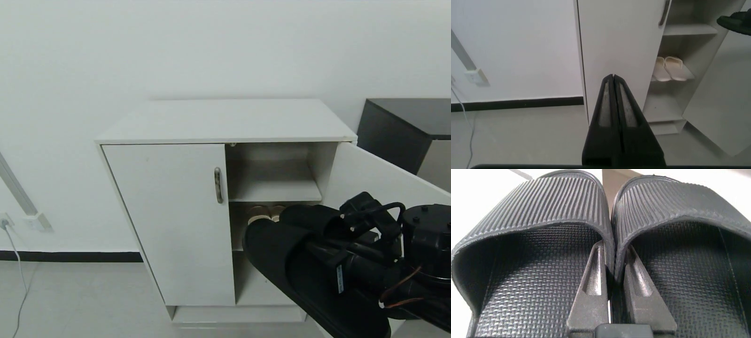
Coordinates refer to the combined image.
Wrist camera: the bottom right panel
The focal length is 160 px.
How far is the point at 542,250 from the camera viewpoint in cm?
16.6

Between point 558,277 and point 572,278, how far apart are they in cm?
1.3

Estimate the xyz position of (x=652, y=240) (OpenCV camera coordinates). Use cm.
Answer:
(5.4, -1.3, 17.0)

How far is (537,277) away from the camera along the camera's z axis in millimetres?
147

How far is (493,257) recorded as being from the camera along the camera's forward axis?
0.149 meters

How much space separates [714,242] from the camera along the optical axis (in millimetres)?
171

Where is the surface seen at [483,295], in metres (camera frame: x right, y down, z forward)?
(-0.093, 0.034, 0.128)

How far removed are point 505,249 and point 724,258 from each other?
8.66 inches

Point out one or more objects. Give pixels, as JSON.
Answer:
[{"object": "black slippers", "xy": [607, 219]}]

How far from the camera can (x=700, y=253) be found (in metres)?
0.166

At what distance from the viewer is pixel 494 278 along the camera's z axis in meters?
0.145

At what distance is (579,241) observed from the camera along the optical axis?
6.87 inches

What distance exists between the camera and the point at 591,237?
0.178 metres

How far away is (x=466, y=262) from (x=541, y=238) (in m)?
0.068
